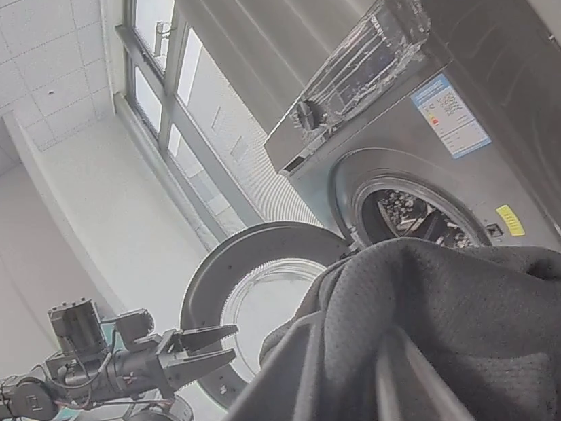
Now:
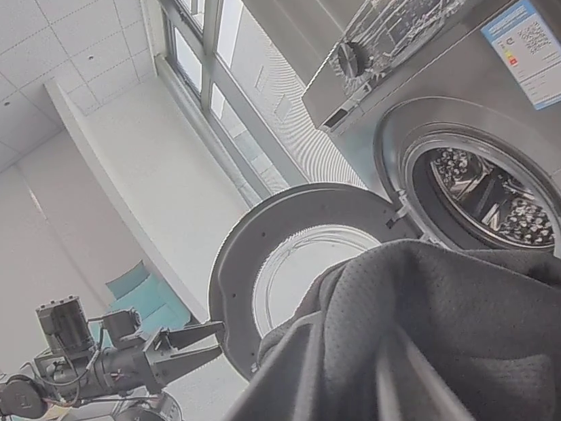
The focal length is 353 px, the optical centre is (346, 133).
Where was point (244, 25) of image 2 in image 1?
[202, 67]
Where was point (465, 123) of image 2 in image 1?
[404, 169]
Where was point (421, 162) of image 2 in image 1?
[369, 202]
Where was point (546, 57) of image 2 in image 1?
[459, 118]
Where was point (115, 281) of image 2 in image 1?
hidden
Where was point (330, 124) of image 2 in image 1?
[289, 169]
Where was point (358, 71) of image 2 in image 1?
[314, 125]
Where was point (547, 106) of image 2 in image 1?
[462, 156]
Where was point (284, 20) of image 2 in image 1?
[246, 70]
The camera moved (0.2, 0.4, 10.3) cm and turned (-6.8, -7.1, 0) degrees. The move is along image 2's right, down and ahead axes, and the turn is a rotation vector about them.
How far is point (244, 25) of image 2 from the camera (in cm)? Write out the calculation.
Same point in image 1: (202, 67)
Lens distortion: too large to triangulate
Depth ≈ 239.8 cm
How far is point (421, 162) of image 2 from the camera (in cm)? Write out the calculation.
Same point in image 1: (369, 202)
Lens distortion: small
Without the rotation = (369, 202) rotated by (6.8, 7.1, 0) degrees = (413, 160)
Shift in x = 413 − 421 = -8 px, too small to triangulate
Depth ≈ 65.0 cm
